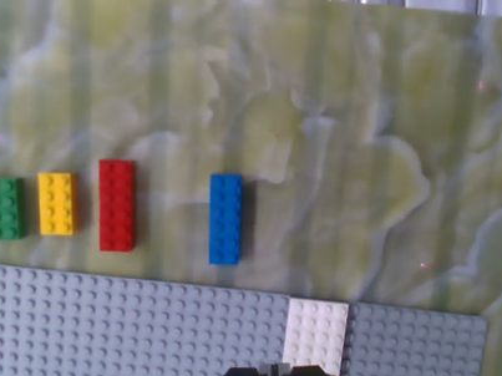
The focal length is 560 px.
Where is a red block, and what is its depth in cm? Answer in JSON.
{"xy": [116, 169], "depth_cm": 28.9}
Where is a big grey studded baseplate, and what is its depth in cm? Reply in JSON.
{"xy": [412, 352], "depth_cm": 31.8}
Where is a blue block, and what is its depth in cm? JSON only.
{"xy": [224, 182], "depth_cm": 29.3}
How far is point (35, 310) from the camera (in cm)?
30.8
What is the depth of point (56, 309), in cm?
30.7
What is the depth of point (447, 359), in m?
0.32
